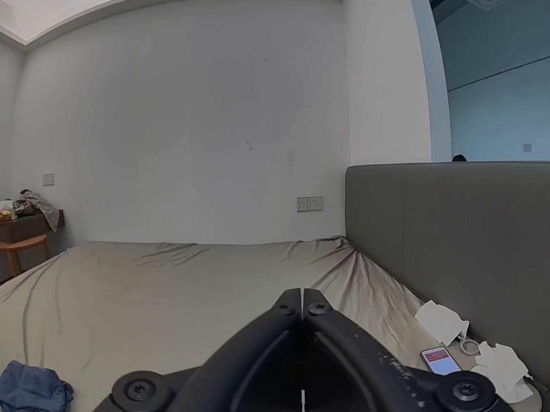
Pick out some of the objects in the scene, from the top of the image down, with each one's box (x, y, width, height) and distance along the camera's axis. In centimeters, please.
white wall socket: [296, 196, 27, 16]; 158.7 cm
crumpled white tissue: [415, 301, 54, 45]; 54.2 cm
smartphone: [421, 346, 40, 29]; 43.9 cm

